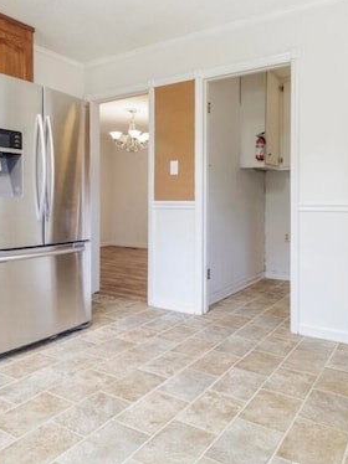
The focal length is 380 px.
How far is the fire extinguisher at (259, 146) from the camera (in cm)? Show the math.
Endpoints: (261, 131), (259, 161)
Physical size ≈ 33.2 cm
Size in pixels = √((261 - 259)² + (161 - 131)²) = 30 px
Depth = focal length · physical size / size in pixels = 380 · 33.2 / 30 = 420.5 cm
